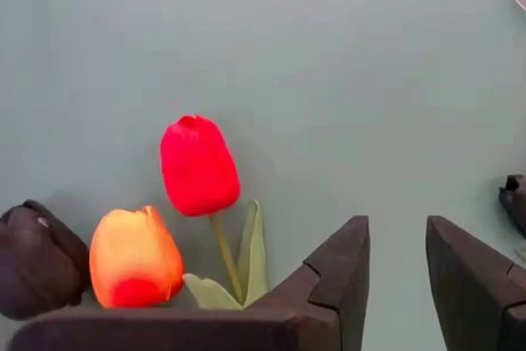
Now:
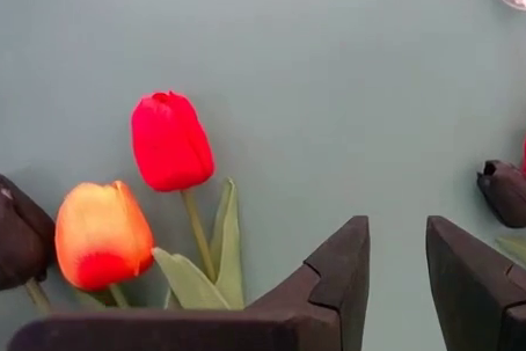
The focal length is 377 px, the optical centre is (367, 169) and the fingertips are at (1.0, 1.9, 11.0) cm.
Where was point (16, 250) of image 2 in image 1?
[53, 278]
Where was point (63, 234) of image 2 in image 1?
[96, 261]
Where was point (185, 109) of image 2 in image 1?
[212, 132]
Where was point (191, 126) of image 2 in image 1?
[218, 150]
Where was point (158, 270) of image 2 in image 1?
[189, 295]
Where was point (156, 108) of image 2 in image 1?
[185, 133]
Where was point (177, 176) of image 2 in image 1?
[205, 200]
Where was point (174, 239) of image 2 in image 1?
[203, 263]
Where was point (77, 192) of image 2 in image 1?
[108, 219]
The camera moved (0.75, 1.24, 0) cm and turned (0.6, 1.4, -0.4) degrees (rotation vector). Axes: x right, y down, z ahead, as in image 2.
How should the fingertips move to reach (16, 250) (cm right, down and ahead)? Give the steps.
In image 1: (53, 278)
Lens distortion: small
Without the rotation = (53, 278) rotated by (-0.6, -1.4, 0.4) degrees = (35, 282)
Parallax in y = 282 - 250 = 32 px
Pixels from centre = 282 - 169 = 113 px
Depth = (focal length * move down - pixels from centre * move ahead) / parallax = (377 * 1.24 - 113 * 0) / 32 = (467.48 - 0) / 32 = 467.48 / 32 = 14.6 cm
Right of the camera ≈ -13.8 cm
Down from the camera ≈ 3.2 cm
From the fingertips = (right, down, depth) - fingertips = (-13.8, 3.2, 14.6) - (1.0, 1.9, 11.0) = (-14.8, 1.3, 3.6) cm
Between the fingers? no
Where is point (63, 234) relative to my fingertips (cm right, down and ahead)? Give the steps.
In image 1: (96, 261)
Lens distortion: small
Without the rotation = (96, 261) rotated by (-0.6, -1.4, 0.4) degrees = (80, 265)
Parallax in y = 265 - 234 = 31 px
Pixels from centre = 265 - 169 = 96 px
Depth = (focal length * move down - pixels from centre * move ahead) / parallax = (377 * 1.24 - 96 * 0) / 31 = (467.48 - 0) / 31 = 467.48 / 31 = 15.1 cm
Right of the camera ≈ -12.4 cm
Down from the camera ≈ 2.6 cm
From the fingertips = (right, down, depth) - fingertips = (-12.4, 2.6, 15.1) - (1.0, 1.9, 11.0) = (-13.4, 0.7, 4.1) cm
Between the fingers? no
